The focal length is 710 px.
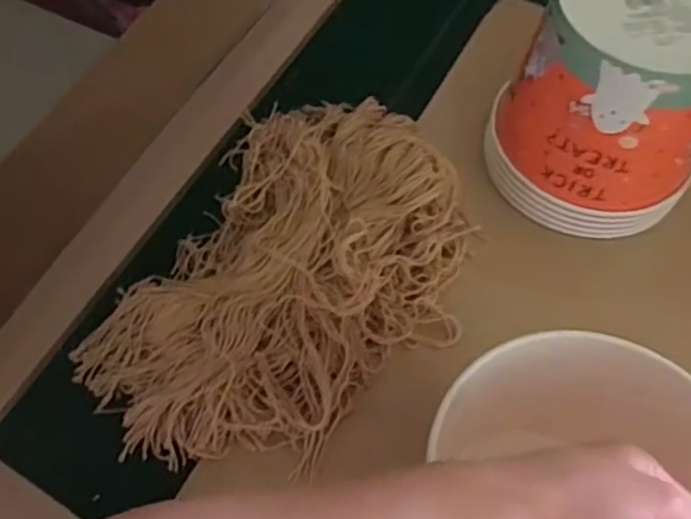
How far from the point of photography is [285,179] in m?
0.532

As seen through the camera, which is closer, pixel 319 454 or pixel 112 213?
pixel 319 454

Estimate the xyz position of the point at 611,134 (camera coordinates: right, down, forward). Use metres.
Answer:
(0.179, -0.085, 0.490)

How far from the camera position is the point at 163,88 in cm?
112.4

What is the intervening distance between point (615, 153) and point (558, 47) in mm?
84

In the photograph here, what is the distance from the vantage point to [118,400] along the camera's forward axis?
19.89 inches

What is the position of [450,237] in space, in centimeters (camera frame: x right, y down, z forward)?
(7.9, -1.8, 55.2)

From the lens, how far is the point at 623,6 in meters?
0.480

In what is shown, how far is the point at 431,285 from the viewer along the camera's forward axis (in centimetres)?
53.6

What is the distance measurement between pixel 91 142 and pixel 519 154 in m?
0.754

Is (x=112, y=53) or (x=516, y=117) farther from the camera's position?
(x=112, y=53)

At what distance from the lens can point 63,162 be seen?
3.462ft

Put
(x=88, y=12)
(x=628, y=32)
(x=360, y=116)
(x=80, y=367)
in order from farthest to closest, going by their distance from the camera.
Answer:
1. (x=88, y=12)
2. (x=360, y=116)
3. (x=80, y=367)
4. (x=628, y=32)

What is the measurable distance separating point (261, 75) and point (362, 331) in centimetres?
27.2

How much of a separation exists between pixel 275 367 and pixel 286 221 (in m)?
0.104

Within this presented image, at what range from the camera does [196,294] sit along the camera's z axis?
493mm

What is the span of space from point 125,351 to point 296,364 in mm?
121

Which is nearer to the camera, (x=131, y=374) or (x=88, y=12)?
(x=131, y=374)

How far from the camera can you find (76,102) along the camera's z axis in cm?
105.0

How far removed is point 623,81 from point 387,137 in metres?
0.169

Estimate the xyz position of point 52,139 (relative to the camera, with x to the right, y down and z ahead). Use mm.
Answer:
(-438, -179, 1024)

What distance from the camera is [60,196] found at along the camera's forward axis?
1068 millimetres

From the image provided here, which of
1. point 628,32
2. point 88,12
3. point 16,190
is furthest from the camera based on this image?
point 88,12
